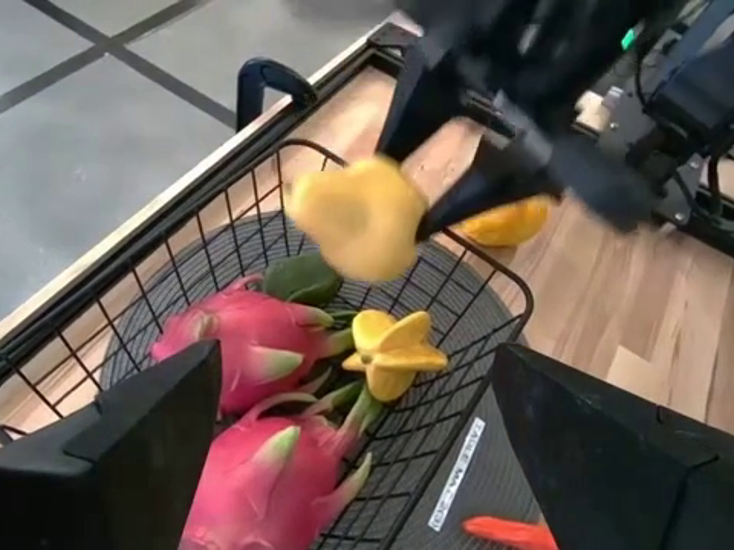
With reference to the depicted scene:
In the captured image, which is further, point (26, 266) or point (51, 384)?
point (26, 266)

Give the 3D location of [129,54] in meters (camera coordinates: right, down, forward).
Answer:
(-1.016, -0.945, 2.028)

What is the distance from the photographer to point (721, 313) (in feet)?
1.819

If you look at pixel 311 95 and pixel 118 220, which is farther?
pixel 118 220

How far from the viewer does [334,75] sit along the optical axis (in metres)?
0.634

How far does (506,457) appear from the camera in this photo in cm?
41.4

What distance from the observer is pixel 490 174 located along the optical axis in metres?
0.263

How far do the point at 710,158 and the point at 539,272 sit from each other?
0.231 m

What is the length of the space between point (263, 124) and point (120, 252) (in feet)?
0.735

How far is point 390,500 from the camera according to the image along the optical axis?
14.77 inches

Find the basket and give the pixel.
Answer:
(170,291)

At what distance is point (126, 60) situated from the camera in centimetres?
200.6

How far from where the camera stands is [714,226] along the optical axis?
600 millimetres

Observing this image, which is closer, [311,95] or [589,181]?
[589,181]

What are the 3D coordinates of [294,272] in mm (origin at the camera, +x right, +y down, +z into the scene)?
(-63, -2, 420)

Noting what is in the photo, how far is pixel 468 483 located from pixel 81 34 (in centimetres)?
242.9

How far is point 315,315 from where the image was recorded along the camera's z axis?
1.249 ft

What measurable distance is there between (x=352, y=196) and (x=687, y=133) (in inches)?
18.28
